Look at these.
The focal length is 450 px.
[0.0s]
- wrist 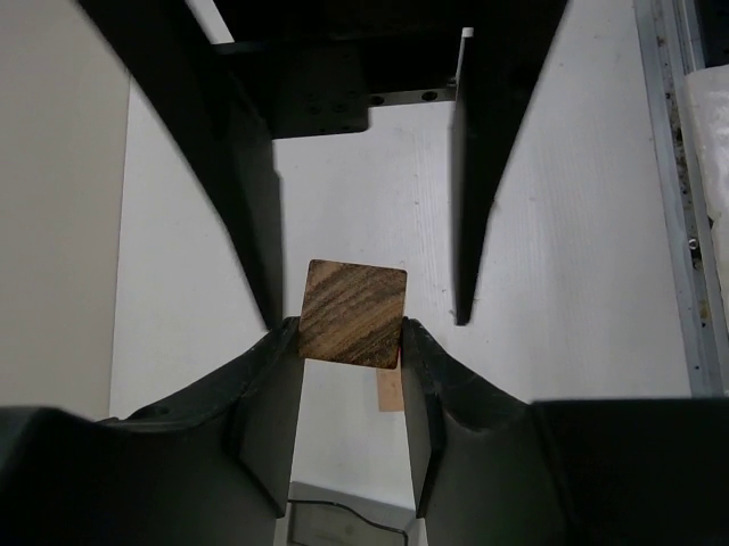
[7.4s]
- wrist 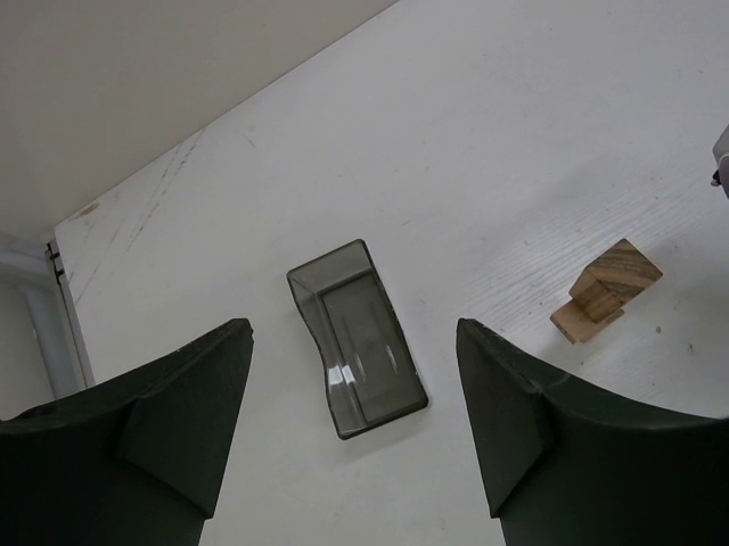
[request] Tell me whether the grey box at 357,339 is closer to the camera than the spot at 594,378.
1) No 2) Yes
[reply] 1
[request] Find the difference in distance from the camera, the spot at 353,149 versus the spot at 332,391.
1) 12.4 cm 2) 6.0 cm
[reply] 1
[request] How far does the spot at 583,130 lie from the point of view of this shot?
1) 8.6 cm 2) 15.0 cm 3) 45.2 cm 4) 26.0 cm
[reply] 3
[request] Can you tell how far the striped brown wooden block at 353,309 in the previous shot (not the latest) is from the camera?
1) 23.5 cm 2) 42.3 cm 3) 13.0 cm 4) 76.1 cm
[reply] 3
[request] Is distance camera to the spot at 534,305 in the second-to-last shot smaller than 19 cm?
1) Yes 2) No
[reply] 2
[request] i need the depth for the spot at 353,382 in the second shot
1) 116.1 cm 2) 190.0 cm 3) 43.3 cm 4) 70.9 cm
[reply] 3
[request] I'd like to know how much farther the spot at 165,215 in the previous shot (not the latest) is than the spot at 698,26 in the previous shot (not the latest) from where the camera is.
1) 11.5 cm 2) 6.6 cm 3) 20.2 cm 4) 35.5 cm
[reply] 3
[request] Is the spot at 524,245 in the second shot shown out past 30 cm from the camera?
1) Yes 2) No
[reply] 1
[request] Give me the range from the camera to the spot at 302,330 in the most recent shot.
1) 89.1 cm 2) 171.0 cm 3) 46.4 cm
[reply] 3
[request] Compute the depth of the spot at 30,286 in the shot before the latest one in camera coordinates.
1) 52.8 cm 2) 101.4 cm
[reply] 1
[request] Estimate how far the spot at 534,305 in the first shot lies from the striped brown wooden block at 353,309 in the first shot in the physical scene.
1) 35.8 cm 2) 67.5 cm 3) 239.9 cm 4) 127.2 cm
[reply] 1
